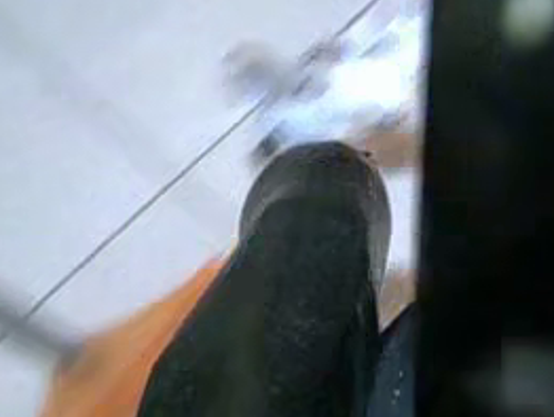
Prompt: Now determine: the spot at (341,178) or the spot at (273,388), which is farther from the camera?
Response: spot at (341,178)

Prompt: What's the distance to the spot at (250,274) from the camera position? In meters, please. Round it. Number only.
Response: 0.07

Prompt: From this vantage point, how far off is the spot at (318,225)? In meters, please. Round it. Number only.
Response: 0.07

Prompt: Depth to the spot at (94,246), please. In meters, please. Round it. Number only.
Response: 0.96

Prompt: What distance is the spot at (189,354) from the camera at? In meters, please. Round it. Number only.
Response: 0.07

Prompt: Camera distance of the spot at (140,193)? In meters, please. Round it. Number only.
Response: 0.98

